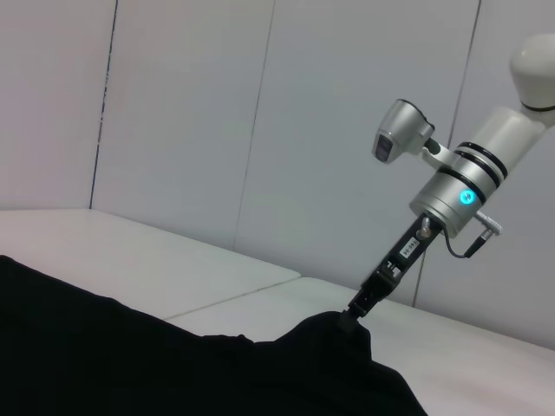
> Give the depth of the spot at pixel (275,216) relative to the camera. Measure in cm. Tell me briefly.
In this image, the depth of the spot at pixel (275,216) is roughly 97.7 centimetres.
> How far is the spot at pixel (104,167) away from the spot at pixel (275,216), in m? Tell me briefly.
The distance from the spot at pixel (104,167) to the spot at pixel (275,216) is 0.416 metres.
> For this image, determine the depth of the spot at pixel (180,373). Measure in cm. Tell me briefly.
The range from the camera to the spot at pixel (180,373) is 47.8 centimetres.
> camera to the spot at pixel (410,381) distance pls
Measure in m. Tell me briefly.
From the lens, the spot at pixel (410,381) is about 0.569 metres away.
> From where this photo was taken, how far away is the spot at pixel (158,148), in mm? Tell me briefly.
The distance from the camera to the spot at pixel (158,148) is 1081 millimetres.
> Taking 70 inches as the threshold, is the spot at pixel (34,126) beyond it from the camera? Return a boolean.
false
